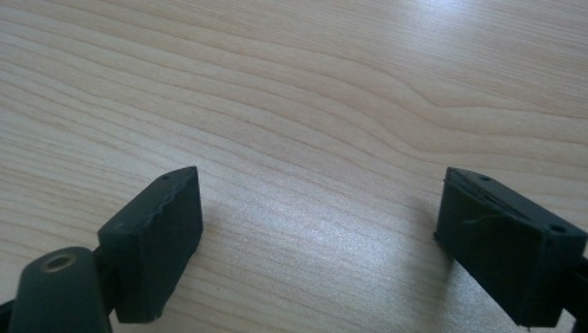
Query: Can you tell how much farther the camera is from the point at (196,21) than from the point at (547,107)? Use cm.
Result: 2.4
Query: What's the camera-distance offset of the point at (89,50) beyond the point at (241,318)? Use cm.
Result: 5.2
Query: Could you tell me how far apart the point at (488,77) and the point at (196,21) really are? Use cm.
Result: 14.5
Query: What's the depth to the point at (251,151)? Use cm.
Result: 12.0
